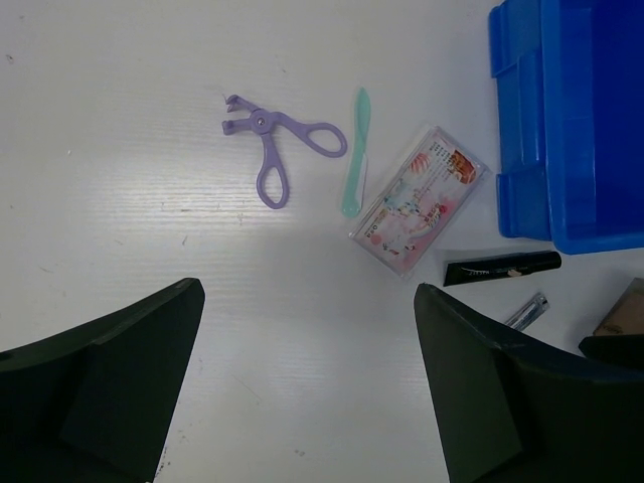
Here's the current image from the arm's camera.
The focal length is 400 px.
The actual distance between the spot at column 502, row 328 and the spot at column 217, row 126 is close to 0.284 m.
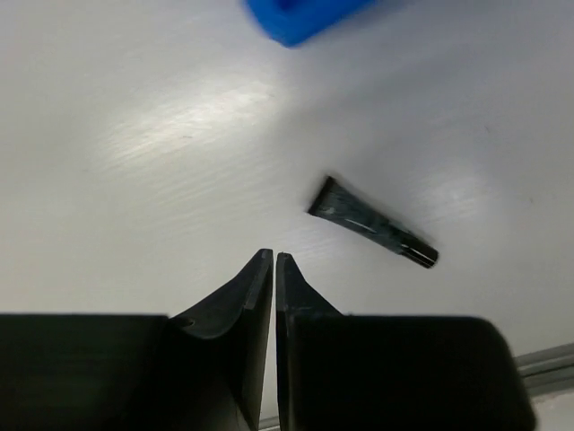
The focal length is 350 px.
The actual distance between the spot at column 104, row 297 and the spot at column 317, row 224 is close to 0.181 m.
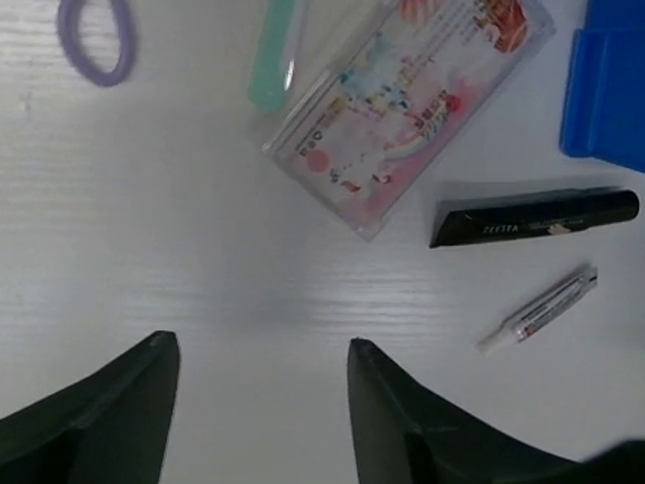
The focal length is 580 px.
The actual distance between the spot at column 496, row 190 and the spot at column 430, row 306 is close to 0.063 m.
